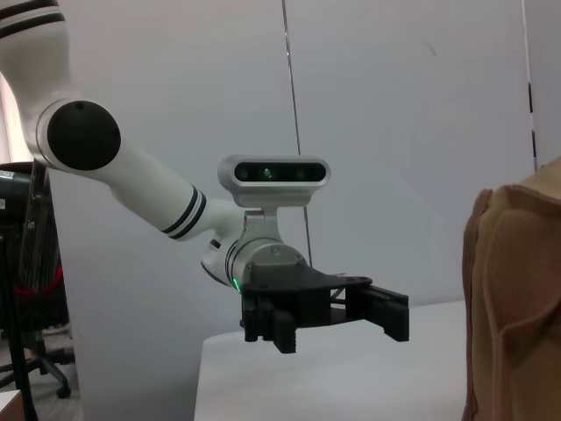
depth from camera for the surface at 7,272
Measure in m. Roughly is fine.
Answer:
1.7 m.
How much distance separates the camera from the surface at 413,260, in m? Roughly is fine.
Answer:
1.0 m.
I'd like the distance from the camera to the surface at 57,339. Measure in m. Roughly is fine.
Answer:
2.7 m.
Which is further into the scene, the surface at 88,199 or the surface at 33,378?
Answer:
The surface at 33,378.
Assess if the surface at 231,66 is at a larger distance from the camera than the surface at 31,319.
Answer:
Nope.
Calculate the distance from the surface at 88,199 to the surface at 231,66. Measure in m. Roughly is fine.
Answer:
0.3 m.
